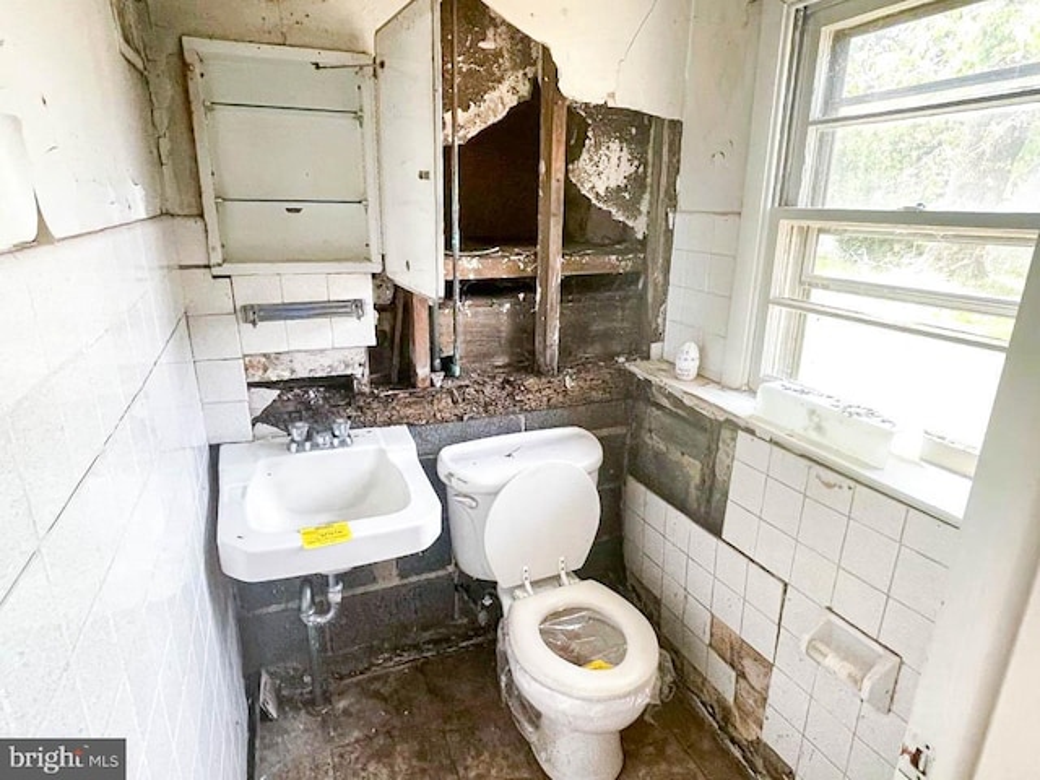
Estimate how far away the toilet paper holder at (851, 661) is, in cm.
131.0
